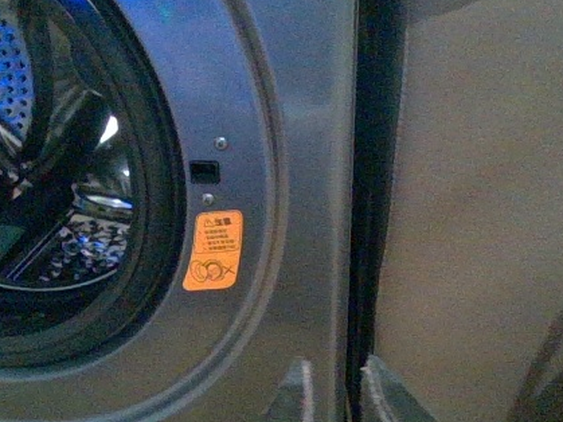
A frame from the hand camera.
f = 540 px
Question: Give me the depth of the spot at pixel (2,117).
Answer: 0.811 meters.

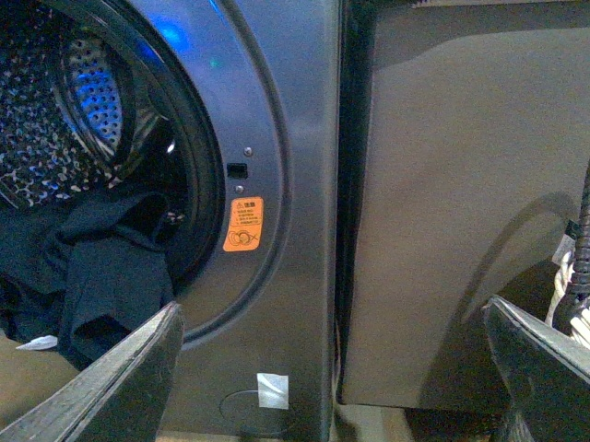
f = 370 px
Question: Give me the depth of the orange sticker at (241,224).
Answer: 0.356 meters.

